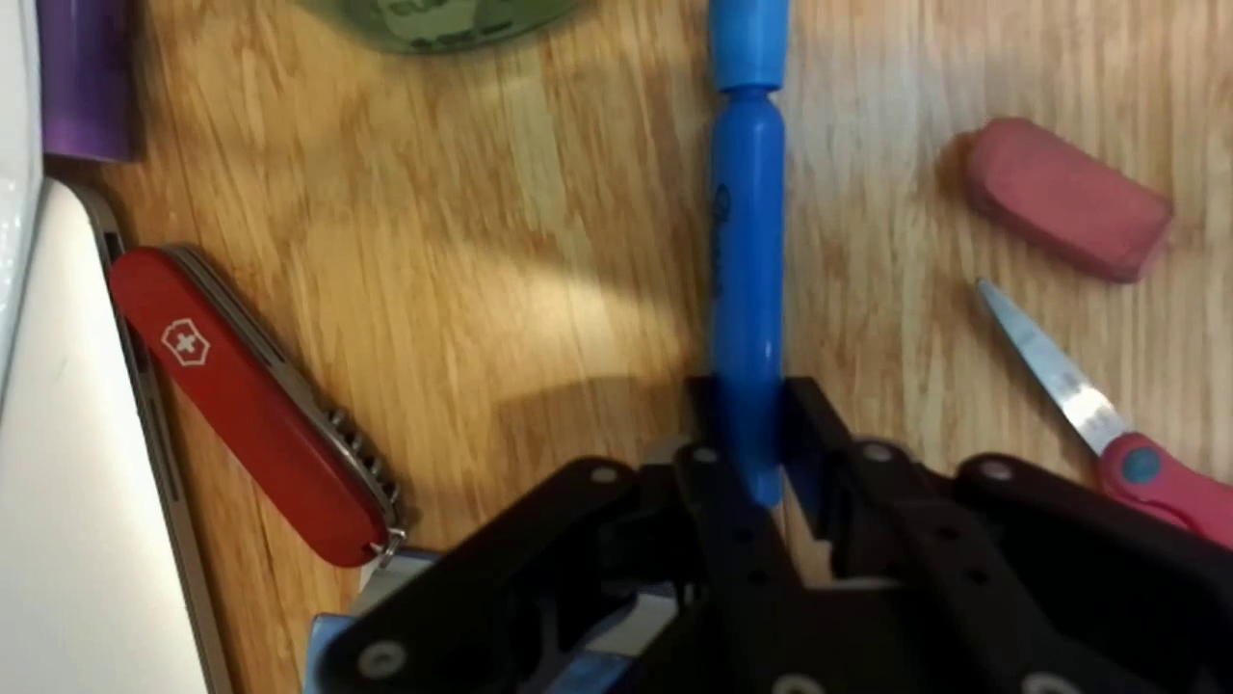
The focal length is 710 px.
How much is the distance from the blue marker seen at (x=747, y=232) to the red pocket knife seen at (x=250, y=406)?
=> 122 mm
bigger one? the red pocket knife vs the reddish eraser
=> The red pocket knife
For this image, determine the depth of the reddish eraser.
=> 166 mm
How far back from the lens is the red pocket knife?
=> 164 mm
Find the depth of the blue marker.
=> 162 mm
